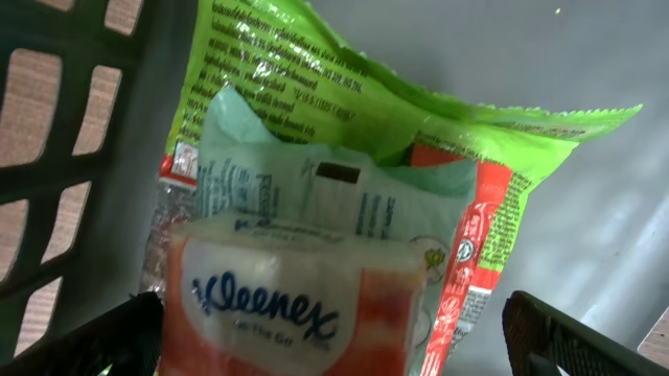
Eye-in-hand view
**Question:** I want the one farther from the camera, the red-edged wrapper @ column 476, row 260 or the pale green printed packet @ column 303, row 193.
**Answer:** The red-edged wrapper

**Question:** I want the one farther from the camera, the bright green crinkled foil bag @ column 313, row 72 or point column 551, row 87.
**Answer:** Point column 551, row 87

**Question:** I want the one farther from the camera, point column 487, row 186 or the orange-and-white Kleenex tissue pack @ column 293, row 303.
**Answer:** Point column 487, row 186

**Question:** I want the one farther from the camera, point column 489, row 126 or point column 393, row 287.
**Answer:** Point column 489, row 126

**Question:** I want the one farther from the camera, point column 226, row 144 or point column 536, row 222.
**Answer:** Point column 536, row 222

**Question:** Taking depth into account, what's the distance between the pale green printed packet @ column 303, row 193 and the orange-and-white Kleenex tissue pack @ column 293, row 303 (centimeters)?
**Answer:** About 2.7 centimeters

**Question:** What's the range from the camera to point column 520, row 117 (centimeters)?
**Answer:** About 10.0 centimeters

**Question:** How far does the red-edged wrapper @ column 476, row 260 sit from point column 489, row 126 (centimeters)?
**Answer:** About 4.7 centimeters

